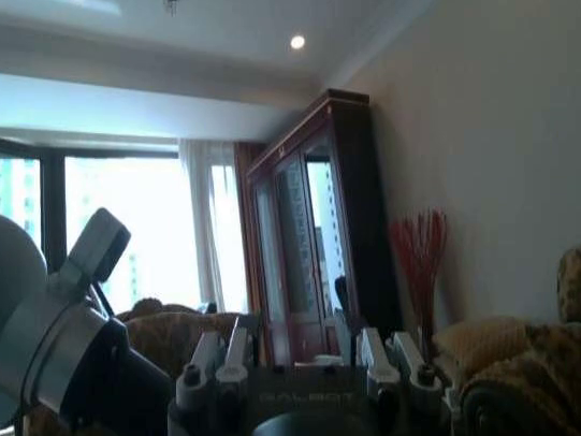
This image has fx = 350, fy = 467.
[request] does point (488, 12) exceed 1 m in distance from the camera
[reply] Yes
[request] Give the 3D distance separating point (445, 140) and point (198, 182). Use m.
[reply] 2.59 m
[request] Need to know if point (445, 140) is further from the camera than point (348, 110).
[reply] No
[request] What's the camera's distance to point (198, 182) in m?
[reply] 3.90 m
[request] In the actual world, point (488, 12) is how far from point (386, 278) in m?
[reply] 1.45 m
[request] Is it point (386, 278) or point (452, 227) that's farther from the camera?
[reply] Point (386, 278)
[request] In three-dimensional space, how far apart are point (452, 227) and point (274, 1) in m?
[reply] 1.67 m
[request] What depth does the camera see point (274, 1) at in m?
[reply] 2.44 m
